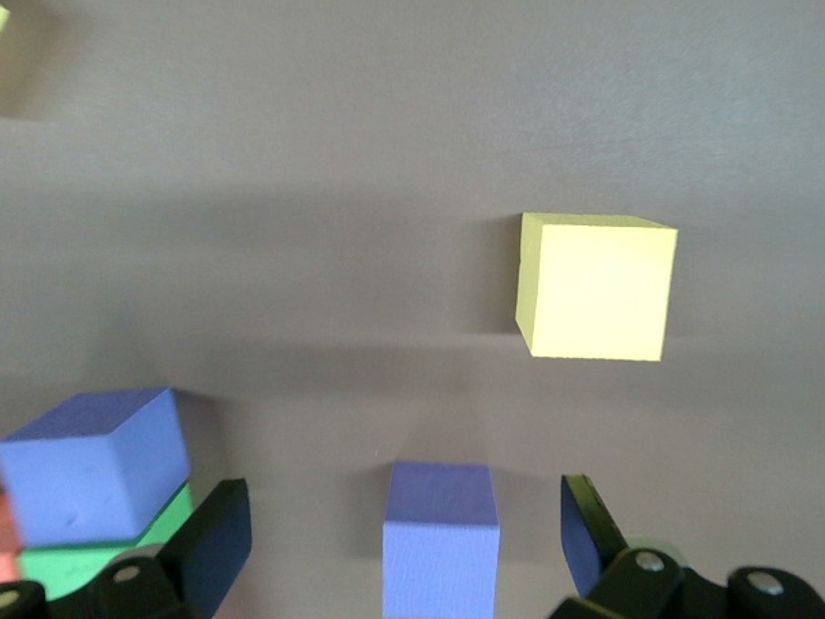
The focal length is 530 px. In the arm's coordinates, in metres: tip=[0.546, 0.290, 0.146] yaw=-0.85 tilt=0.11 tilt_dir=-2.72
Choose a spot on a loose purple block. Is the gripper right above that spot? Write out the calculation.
Loose purple block: at (440, 544)
Spot straight below the gripper: (427, 339)
Offset right in the picture ~ 0.008 m
Offset up in the picture ~ -0.094 m
Picture right, in the arm's axes = (cos(yaw), sin(yaw)) = (cos(-0.85), sin(-0.85)) = (0.660, -0.751)
Picture up, in the arm's axes = (-sin(yaw), cos(yaw)) = (0.751, 0.660)
Move = offset right * picture right + offset up * picture up = 0.008 * (0.660, -0.751) + (-0.094) * (0.751, 0.660) = (-0.065, -0.068) m
New position = tip + move = (0.546, 0.290) + (-0.065, -0.068) = (0.481, 0.222) m
Length of the move = sqrt((-0.065)**2 + (-0.068)**2) = 0.094 m
Lined up (within 0.02 m)? 0.094 >= 0.02, so no
